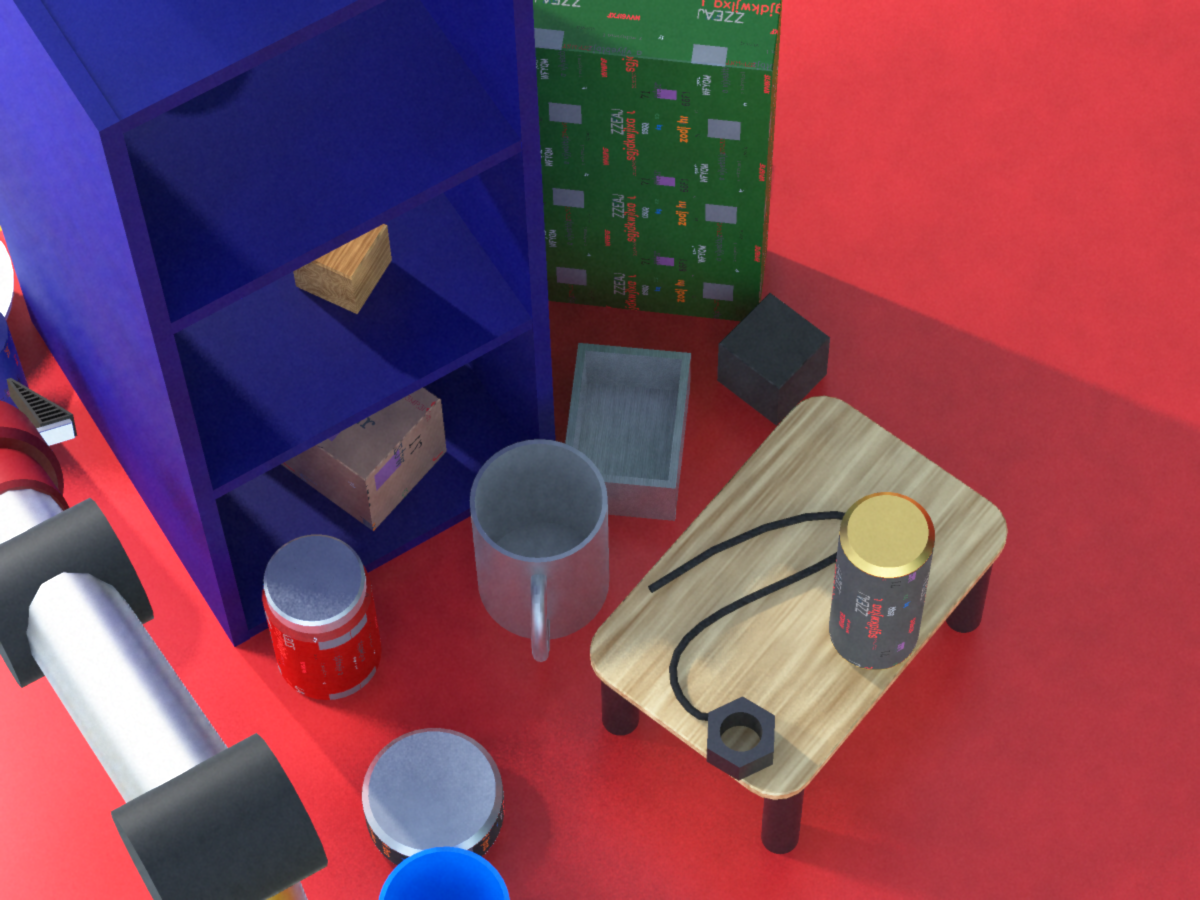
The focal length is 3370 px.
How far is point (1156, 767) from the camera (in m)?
2.066
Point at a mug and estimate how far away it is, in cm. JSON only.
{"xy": [541, 521], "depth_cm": 214.3}
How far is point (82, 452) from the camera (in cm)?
217.6
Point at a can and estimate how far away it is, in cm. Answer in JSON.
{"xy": [880, 580], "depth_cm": 186.2}
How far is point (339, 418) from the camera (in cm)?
195.4
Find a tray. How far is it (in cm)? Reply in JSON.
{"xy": [632, 424], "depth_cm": 217.7}
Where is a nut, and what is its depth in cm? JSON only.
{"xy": [746, 718], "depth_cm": 194.8}
